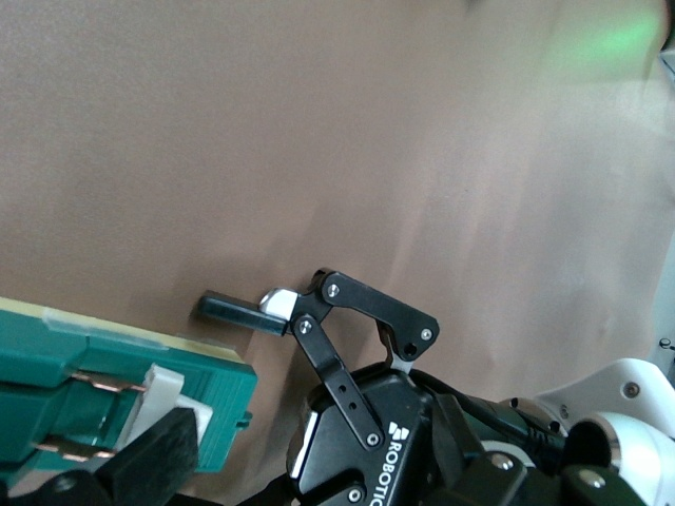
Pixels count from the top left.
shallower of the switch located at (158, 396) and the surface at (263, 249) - the switch located at (158, 396)
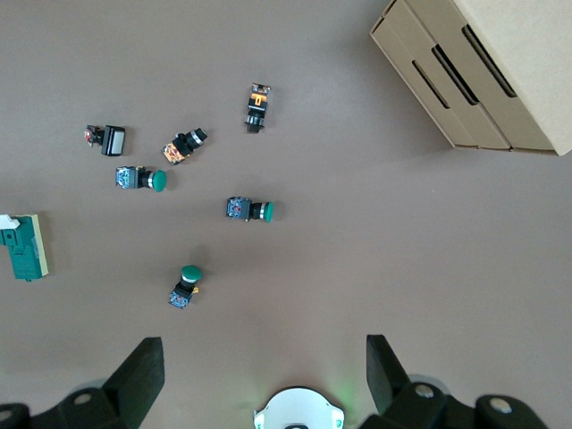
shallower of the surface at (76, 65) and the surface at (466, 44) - the surface at (466, 44)
